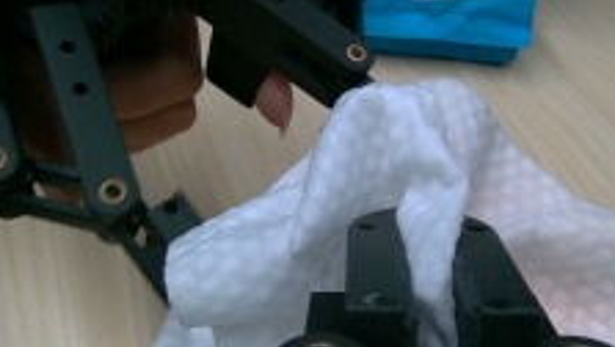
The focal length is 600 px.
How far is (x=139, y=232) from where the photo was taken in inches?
5.21

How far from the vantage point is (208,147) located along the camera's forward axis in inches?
11.79

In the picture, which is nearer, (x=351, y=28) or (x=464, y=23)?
(x=351, y=28)

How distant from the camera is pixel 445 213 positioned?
9.4 cm

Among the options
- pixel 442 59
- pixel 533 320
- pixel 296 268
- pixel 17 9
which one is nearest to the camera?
pixel 533 320

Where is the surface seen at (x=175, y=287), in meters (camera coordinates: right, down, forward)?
(-0.021, 0.018, 0.096)

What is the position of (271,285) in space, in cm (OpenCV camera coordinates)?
(-0.6, 1.8, 9.6)

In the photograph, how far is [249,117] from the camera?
12.46 inches

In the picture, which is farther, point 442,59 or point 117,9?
point 442,59

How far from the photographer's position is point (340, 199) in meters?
0.097

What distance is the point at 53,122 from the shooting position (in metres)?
0.149

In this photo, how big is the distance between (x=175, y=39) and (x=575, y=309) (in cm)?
13.5

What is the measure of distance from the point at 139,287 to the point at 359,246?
0.173 meters

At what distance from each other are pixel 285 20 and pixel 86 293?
0.145 metres

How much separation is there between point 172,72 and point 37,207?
7.1 centimetres

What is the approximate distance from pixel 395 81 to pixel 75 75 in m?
0.235

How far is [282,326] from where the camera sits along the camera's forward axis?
10.0cm

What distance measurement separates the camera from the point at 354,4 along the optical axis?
0.164 meters

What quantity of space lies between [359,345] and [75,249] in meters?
0.212

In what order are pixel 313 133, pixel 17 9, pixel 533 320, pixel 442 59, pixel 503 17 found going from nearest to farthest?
1. pixel 533 320
2. pixel 17 9
3. pixel 313 133
4. pixel 503 17
5. pixel 442 59

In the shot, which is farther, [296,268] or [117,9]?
[117,9]

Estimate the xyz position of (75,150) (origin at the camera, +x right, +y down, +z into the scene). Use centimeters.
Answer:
(-4.6, -0.4, 12.5)

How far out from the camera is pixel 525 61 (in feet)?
1.195
